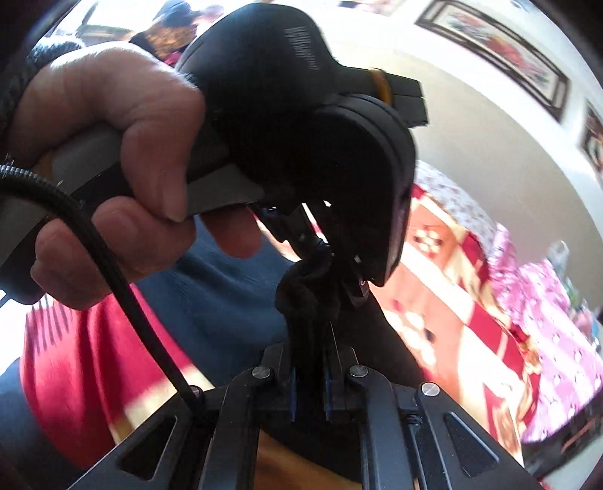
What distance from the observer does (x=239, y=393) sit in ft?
0.213

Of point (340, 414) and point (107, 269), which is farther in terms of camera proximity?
point (340, 414)

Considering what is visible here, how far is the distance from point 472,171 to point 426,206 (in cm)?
63.2

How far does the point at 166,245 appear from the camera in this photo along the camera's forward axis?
5.8 centimetres

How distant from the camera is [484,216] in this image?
914 mm

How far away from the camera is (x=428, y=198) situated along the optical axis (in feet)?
3.135

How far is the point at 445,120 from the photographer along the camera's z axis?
105.6 centimetres

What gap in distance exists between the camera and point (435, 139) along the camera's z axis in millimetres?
1132

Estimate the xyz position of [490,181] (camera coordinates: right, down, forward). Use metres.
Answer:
(1.182, -0.547, 1.034)

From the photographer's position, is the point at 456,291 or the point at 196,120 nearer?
the point at 196,120

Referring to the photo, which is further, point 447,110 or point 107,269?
point 447,110

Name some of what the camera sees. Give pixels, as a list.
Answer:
- black cable (113, 271)

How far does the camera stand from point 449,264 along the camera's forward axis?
0.780m

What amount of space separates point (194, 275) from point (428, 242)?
0.841 m

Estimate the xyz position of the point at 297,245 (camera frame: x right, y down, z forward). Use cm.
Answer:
(-0.4, -1.5, 15.4)

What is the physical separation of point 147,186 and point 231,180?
0.026 metres

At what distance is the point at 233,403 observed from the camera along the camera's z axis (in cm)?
6.0

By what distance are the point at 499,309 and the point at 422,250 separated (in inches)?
23.74
